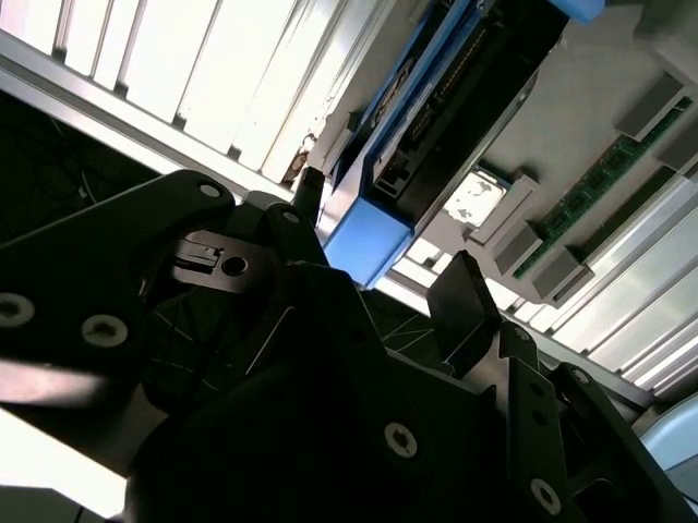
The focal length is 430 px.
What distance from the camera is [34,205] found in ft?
4.007

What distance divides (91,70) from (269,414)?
0.930ft

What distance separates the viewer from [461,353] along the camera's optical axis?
12.7 centimetres

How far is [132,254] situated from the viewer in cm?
7.6

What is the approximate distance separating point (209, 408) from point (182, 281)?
0.134 ft

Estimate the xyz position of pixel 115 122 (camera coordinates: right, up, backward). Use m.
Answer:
(-0.153, 0.090, -0.282)

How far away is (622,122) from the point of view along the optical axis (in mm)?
252

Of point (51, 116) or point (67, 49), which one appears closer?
point (67, 49)

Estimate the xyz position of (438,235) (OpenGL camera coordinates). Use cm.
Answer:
(6.3, 1.6, -29.8)

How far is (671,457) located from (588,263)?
0.685 ft

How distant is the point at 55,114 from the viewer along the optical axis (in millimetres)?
279

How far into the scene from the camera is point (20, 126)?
1.119m

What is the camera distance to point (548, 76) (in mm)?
244

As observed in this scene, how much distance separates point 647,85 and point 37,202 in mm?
1437

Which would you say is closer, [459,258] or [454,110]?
[454,110]

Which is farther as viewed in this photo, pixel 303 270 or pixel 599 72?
pixel 599 72

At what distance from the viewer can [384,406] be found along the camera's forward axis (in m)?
0.068

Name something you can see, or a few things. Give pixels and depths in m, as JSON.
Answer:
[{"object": "disk", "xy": [436, 121], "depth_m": 0.120}]
